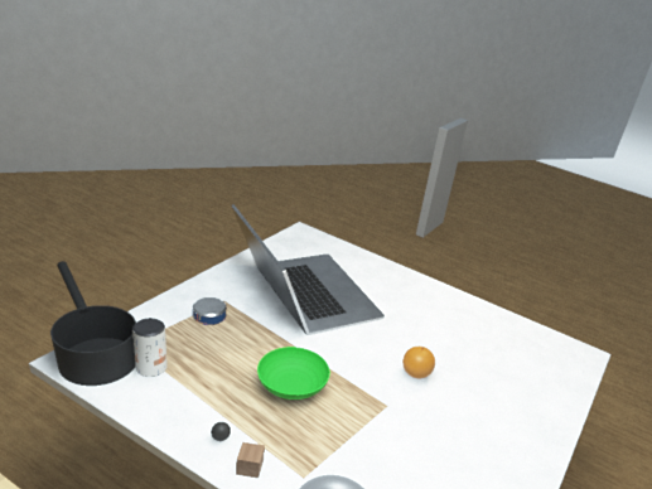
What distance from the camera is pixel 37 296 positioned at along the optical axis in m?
2.690

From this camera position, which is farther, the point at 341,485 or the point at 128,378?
the point at 128,378

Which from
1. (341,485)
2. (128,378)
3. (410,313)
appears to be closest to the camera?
(341,485)

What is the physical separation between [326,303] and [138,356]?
53.5 cm

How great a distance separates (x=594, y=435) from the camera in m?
2.258

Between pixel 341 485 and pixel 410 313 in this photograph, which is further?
pixel 410 313

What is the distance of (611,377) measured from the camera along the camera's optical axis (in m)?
2.604

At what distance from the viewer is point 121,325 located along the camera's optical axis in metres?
1.398

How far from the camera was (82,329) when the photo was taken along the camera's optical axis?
54.64 inches

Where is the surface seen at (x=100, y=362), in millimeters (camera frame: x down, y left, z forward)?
(250, 472, 1257)

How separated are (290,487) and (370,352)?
0.467m

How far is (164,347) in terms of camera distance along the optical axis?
51.65 inches

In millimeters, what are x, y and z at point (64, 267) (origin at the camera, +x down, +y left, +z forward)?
(59, 620, 1455)

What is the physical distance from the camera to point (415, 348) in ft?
4.586

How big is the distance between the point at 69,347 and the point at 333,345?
0.614m

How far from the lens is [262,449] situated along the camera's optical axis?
3.663 ft

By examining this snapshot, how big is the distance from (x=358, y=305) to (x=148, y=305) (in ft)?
1.838
